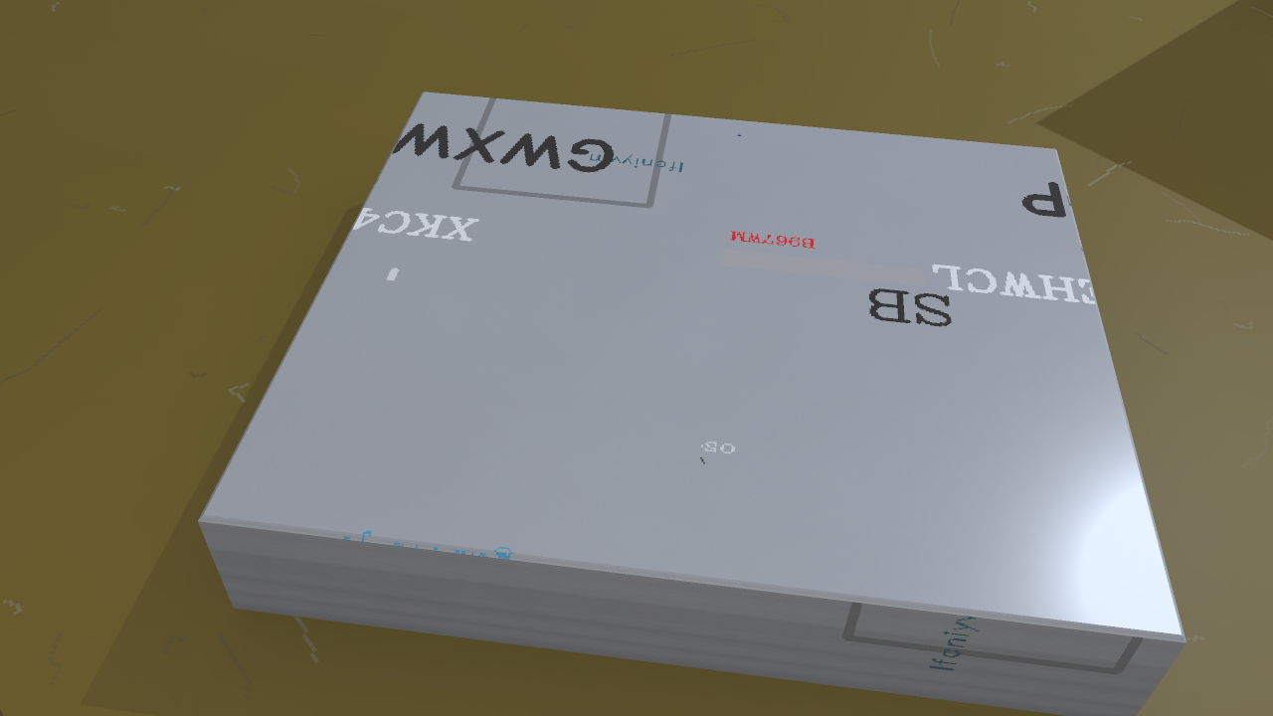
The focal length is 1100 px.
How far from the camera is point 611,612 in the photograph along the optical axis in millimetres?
180

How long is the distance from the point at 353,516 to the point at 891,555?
0.285 feet

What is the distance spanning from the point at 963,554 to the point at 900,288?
66 millimetres

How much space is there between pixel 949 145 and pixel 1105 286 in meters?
0.05

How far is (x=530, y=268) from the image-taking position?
225 millimetres

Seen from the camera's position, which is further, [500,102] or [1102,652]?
[500,102]

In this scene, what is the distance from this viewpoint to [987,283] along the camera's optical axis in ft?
0.74

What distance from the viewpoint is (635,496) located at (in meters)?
0.18

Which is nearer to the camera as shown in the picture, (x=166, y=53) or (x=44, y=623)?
(x=44, y=623)

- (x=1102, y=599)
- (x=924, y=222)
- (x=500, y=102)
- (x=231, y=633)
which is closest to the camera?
(x=1102, y=599)

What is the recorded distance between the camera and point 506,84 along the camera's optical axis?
0.33 metres

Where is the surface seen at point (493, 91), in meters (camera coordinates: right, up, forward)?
(-0.042, 0.079, 0.325)

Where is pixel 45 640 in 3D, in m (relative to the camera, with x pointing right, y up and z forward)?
(-0.103, -0.049, 0.190)

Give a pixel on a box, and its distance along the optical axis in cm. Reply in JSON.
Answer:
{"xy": [713, 413], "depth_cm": 19.7}

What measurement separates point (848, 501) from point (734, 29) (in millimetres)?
218

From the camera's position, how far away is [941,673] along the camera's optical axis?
18.0cm

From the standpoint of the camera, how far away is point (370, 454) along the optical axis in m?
0.19

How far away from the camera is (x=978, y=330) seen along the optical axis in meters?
0.21
